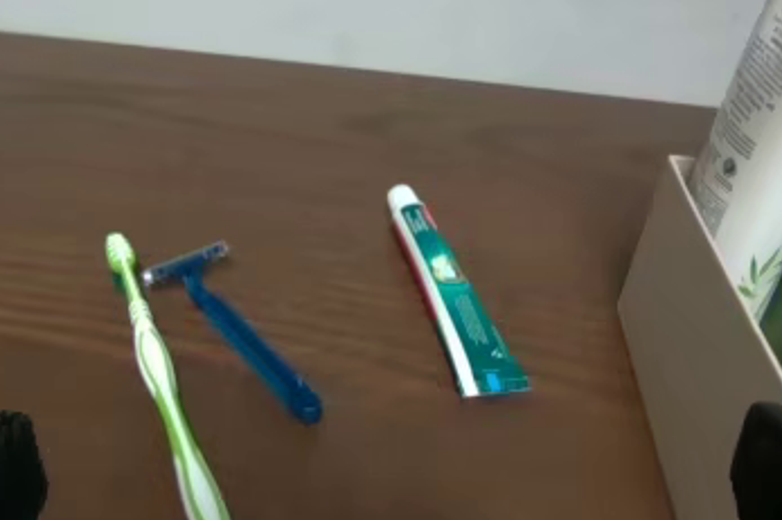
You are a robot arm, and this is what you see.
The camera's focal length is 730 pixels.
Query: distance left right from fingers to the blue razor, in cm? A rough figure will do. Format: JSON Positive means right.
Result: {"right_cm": -10}
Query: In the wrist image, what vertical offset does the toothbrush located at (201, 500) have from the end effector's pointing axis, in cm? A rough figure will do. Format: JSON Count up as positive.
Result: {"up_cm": -14}
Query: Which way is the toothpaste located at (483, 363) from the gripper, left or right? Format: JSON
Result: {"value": "right"}
